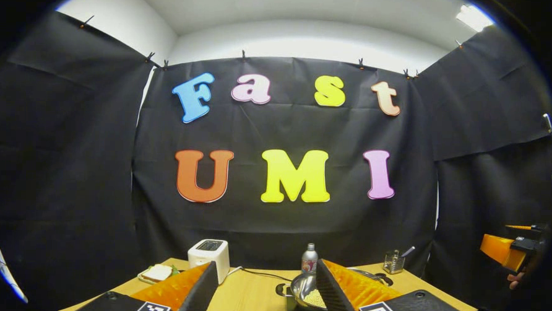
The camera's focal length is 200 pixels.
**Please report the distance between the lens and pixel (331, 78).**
about 1.169 metres

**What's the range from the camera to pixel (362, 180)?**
about 0.962 metres

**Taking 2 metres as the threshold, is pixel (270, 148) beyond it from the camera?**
no

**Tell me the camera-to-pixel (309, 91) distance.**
about 1.142 metres

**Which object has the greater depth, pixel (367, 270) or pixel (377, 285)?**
pixel (367, 270)

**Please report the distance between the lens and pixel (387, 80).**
about 1.146 metres

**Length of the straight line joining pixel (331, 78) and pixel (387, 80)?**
about 0.424 metres

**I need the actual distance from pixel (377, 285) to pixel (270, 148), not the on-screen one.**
about 0.964 metres

